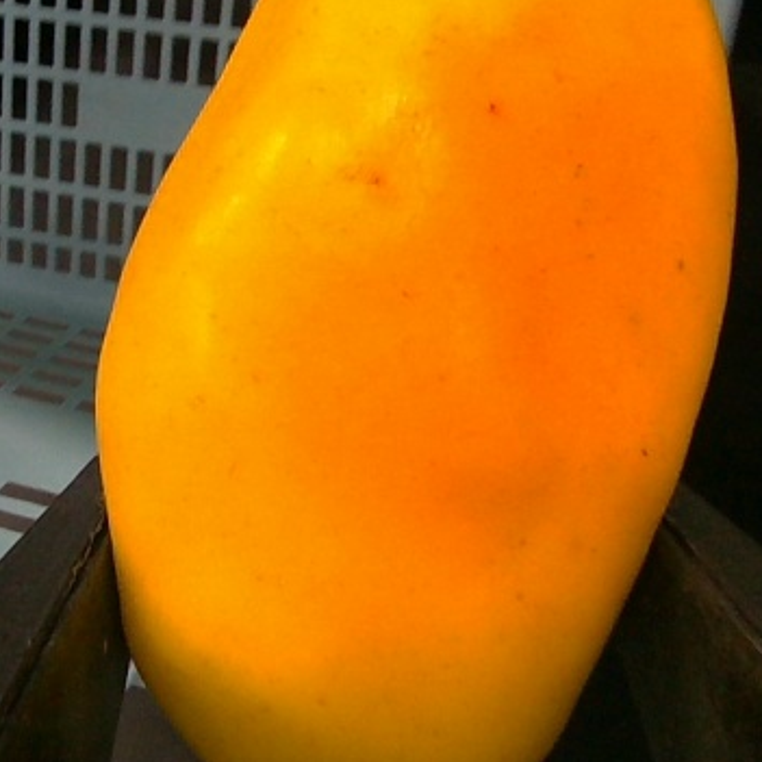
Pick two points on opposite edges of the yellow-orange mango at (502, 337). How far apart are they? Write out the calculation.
Real span ≈ 5.1 cm
Edge pixels: (159, 187), (694, 421)
Apparent span = √((694 - 159)² + (421 - 187)²) = 584 px
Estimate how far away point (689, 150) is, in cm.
7.3
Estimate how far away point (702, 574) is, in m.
0.071
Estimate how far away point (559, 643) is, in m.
0.071
